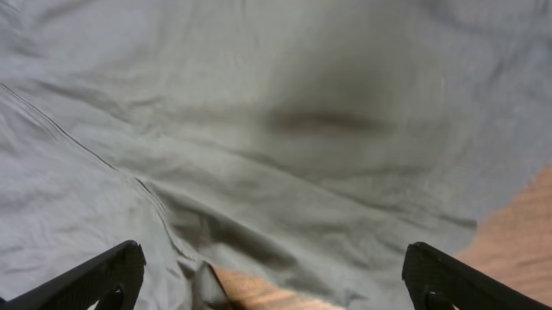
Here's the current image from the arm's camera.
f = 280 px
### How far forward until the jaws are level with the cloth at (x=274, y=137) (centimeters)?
14.3 centimeters.

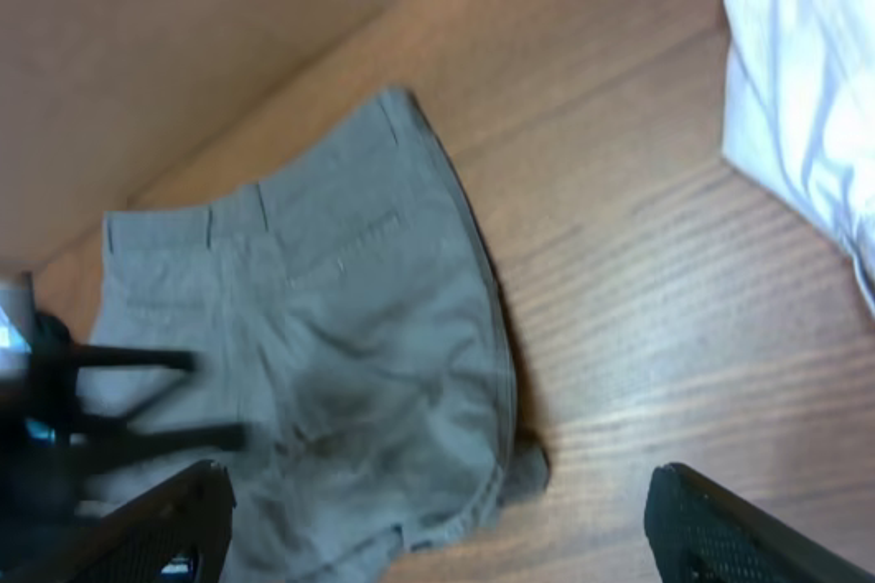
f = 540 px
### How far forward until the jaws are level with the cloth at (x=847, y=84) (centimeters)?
19.4 centimeters.

